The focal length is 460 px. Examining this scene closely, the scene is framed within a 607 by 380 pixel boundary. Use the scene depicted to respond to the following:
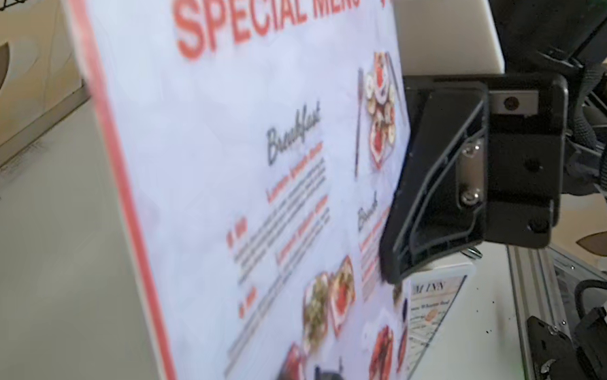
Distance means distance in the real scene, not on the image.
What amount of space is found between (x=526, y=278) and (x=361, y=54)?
0.789 metres

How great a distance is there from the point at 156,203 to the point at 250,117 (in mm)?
25

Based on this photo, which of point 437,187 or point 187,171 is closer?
point 187,171

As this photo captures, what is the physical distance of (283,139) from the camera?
8.6 centimetres

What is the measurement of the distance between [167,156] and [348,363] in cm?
9.5

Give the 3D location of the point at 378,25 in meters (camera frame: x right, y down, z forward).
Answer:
(0.022, -0.047, 0.136)

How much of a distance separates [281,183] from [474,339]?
25.98 inches

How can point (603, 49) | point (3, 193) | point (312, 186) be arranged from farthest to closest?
1. point (3, 193)
2. point (603, 49)
3. point (312, 186)

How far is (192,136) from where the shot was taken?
0.197 feet

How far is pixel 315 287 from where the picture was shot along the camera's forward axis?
106 mm

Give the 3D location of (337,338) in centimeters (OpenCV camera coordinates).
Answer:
(0.8, 3.5, 12.2)

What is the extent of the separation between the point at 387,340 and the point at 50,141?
0.526 meters

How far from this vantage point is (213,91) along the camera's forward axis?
64mm

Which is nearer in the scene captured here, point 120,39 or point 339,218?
point 120,39

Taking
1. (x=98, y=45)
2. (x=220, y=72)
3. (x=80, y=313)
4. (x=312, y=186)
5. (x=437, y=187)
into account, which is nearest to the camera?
(x=98, y=45)

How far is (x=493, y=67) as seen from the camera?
20.9 centimetres

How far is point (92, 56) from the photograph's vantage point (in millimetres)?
44

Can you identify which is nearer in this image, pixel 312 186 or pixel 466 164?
pixel 312 186

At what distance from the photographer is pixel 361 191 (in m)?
0.133

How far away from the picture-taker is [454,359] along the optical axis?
0.632 metres

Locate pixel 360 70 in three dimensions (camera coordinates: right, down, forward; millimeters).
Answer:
(15, -31, 124)

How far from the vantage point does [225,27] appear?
0.213 feet

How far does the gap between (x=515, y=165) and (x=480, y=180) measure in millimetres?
24
